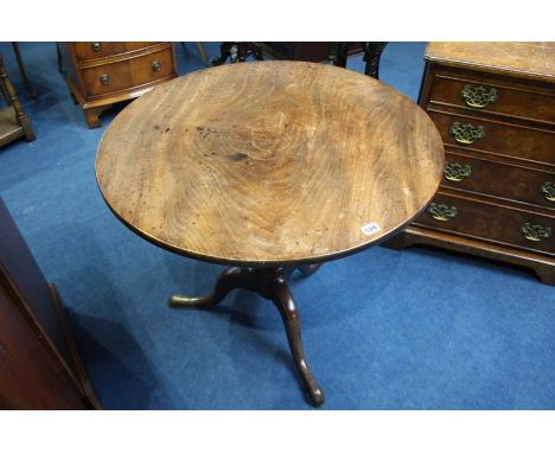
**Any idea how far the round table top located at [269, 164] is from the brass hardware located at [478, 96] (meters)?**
0.67

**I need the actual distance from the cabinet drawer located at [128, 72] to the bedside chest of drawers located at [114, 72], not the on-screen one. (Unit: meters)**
0.06

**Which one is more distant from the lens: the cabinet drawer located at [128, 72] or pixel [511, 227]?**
cabinet drawer located at [128, 72]

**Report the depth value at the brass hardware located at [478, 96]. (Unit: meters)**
1.78

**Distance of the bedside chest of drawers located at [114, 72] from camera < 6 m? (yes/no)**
Yes

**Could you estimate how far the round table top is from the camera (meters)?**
1.46

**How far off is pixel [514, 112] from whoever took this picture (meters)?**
1.77

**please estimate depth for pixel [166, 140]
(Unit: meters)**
1.52

